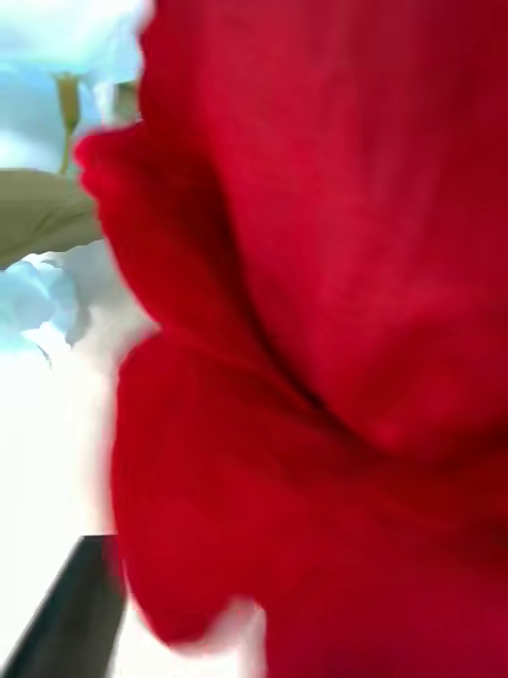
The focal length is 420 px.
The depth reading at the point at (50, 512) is 15 centimeters.
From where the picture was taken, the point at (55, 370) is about 15 centimeters away.
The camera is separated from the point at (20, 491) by 15 centimeters.
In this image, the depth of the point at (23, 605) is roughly 15 centimeters.
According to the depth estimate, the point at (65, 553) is 15 centimeters from the camera.
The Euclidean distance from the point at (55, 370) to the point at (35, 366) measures 1 centimeter.
